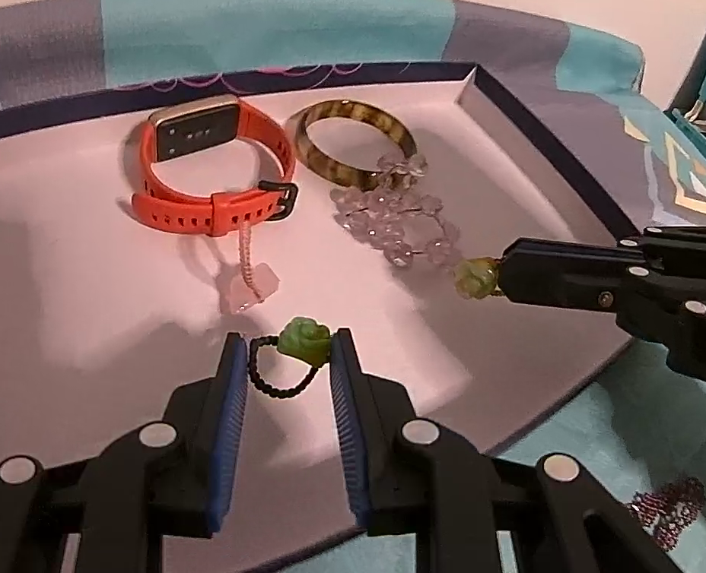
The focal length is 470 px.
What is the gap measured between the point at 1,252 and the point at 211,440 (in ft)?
0.416

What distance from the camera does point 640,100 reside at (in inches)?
17.08

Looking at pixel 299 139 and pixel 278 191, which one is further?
pixel 299 139

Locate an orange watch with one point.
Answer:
(214, 185)

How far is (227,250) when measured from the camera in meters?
0.172

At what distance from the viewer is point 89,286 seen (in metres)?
0.146

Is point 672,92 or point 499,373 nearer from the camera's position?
point 499,373

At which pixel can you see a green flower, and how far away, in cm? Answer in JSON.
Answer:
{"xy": [303, 340], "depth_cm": 12.6}

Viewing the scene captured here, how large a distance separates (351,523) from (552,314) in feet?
0.426

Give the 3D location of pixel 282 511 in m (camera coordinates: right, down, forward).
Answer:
(-0.019, 0.067, 0.127)

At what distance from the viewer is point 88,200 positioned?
16.5 cm

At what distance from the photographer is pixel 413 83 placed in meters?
0.253

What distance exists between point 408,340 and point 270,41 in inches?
7.97

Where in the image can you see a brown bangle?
[351,139]

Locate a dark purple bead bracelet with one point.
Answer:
[667,504]

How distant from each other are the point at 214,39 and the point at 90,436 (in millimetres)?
226

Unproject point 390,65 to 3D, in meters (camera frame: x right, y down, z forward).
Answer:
(0.023, -0.119, 0.235)

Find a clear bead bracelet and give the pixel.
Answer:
(397, 223)

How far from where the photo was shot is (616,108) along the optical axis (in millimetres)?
384

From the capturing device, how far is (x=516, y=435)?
134 millimetres

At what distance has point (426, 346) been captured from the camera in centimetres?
17.5

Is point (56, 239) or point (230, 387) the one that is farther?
point (56, 239)
